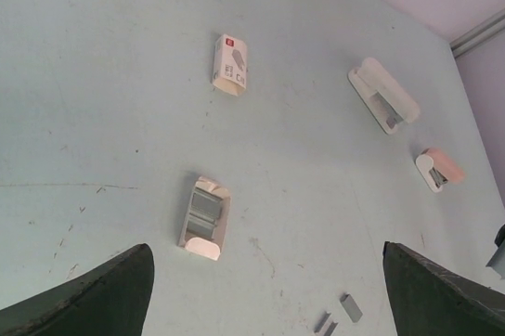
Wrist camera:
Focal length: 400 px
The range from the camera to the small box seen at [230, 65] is 384 mm.
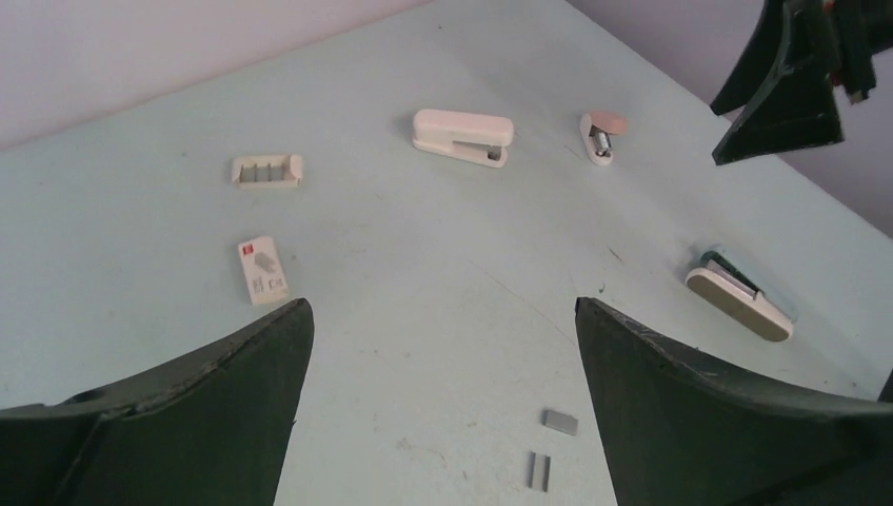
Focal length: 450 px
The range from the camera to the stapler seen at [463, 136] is 469 mm.
